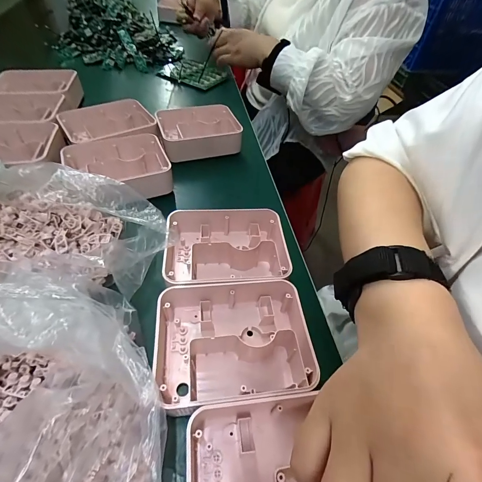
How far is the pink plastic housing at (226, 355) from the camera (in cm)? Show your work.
Opposite edges: (153, 358), (317, 358)
Physical size ~ 14.5 cm
Apparent size = 317 - 153 = 164 px
Focal length ~ 280 px
Depth = focal length * physical size / apparent size = 280 * 14.5 / 164 = 24.8 cm
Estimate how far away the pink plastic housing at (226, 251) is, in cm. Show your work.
Opposite edges: (163, 253), (287, 249)
Physical size ~ 13.9 cm
Apparent size = sqrt((287 - 163)**2 + (253 - 249)**2) = 124 px
Depth = focal length * physical size / apparent size = 280 * 13.9 / 124 = 31.4 cm
